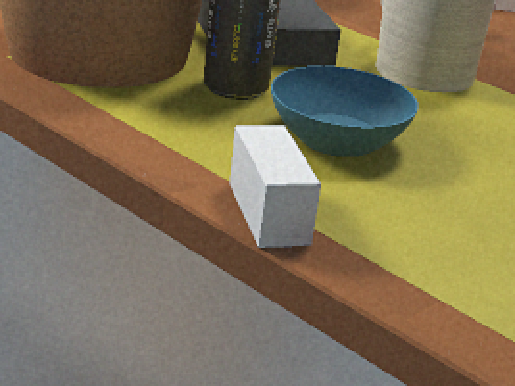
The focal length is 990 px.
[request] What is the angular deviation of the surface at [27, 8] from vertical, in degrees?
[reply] 6
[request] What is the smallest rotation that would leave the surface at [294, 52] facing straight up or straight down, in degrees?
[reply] 90
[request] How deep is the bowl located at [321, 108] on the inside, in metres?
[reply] 0.031
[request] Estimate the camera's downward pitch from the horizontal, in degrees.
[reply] 29
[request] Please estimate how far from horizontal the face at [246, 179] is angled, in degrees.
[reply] 90
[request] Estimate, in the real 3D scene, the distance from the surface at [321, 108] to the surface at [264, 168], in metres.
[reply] 0.183
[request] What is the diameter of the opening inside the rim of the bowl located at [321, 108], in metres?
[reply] 0.104
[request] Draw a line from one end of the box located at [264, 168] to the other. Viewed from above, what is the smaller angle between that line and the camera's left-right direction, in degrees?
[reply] 76
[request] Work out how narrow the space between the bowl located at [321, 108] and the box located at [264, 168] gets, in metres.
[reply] 0.036
